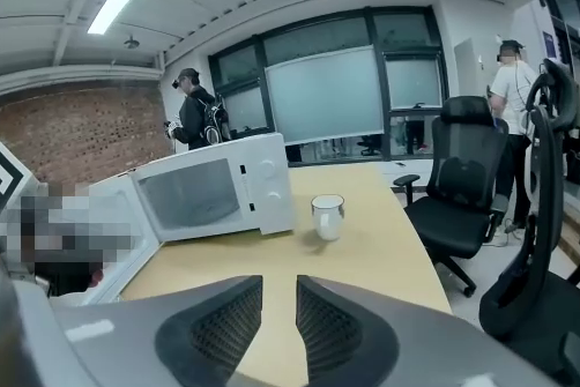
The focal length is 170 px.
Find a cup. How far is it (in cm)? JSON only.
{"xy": [328, 208], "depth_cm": 36.0}
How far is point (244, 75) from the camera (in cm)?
253.7
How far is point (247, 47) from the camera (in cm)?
232.2
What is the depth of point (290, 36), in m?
2.046
